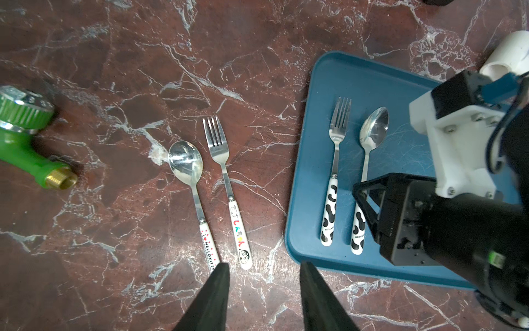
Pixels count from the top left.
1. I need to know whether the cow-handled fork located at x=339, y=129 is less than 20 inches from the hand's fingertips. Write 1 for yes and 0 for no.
1
